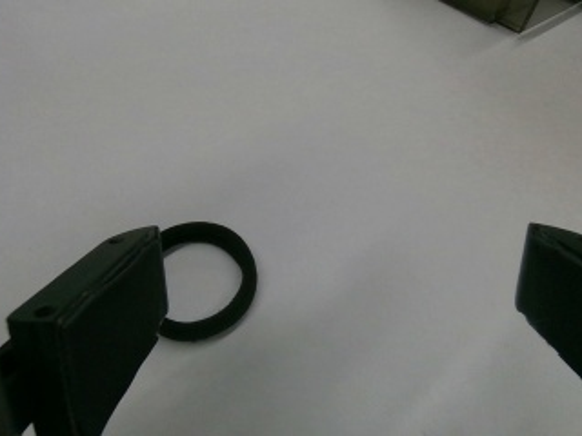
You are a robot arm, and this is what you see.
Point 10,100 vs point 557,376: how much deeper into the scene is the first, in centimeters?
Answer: 7.2 centimeters
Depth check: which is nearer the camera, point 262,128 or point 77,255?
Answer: point 77,255
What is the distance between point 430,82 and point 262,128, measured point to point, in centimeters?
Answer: 10.9 centimeters
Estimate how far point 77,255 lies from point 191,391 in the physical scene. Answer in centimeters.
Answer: 7.0 centimeters
